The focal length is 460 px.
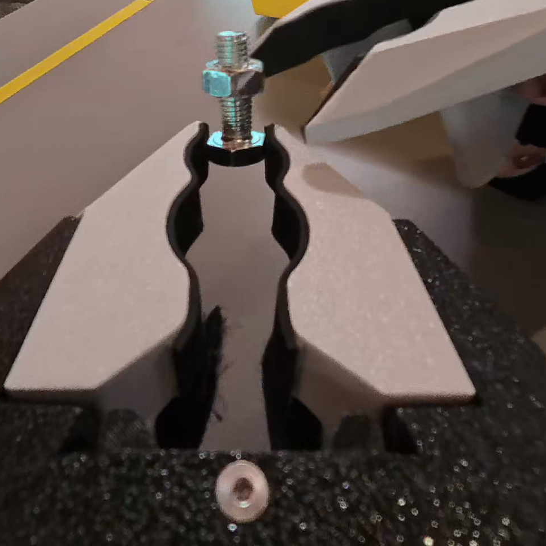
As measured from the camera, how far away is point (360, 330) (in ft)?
0.252

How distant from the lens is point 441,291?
84mm

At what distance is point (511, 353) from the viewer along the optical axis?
76 millimetres

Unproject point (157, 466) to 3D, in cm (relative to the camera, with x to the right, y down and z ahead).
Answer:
(-1.3, 2.1, 5.7)

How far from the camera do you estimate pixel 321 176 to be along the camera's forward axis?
4.22 inches

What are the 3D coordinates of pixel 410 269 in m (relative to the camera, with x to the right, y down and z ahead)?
(0.025, -0.002, 0.087)

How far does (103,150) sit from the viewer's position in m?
0.284

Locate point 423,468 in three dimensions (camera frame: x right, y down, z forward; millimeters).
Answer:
(17, 21, 60)

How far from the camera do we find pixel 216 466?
0.057 metres

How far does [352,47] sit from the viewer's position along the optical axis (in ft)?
0.492

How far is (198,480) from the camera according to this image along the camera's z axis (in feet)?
0.184

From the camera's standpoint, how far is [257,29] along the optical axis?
36.4 centimetres
